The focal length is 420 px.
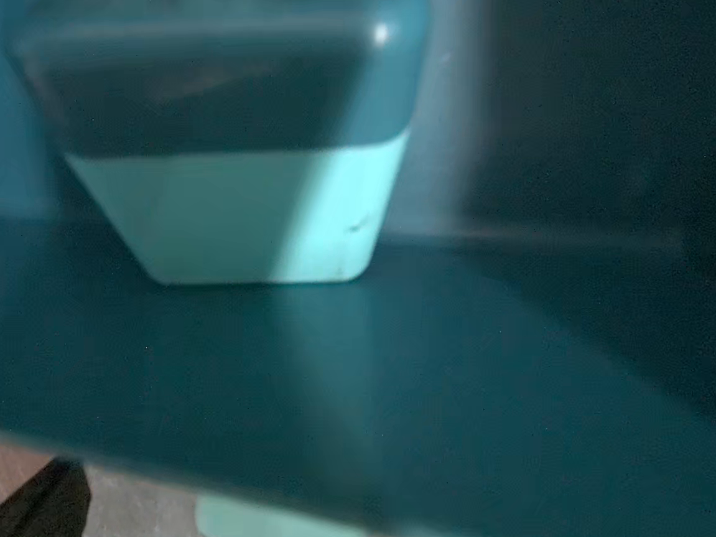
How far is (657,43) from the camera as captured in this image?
0.072 m

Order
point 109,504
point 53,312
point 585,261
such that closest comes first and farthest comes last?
1. point 53,312
2. point 585,261
3. point 109,504

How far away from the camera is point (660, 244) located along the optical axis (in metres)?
0.085

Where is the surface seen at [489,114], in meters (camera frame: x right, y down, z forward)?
(0.023, -0.026, 0.079)

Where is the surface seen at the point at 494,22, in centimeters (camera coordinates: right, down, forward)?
(2.2, -3.9, 7.3)

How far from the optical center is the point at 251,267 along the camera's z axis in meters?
0.065

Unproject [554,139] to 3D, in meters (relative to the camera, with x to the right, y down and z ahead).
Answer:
(0.033, -0.021, 0.079)

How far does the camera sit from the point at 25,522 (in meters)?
0.067

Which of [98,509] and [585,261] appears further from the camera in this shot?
[98,509]

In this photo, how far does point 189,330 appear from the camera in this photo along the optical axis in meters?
0.059

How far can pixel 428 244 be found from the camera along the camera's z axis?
3.38 inches

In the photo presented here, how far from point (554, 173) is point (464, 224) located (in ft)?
0.056

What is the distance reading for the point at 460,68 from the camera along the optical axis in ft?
0.252

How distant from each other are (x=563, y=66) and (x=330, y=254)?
0.049 meters

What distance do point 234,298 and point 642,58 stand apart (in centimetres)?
7.4

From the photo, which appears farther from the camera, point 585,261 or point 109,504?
point 109,504

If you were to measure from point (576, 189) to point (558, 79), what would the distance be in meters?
0.018

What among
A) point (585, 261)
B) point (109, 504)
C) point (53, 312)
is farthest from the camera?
point (109, 504)

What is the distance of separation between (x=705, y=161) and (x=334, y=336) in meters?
0.067

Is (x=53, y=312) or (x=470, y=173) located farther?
(x=470, y=173)

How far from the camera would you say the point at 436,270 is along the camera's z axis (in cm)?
7.7

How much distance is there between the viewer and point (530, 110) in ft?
0.255
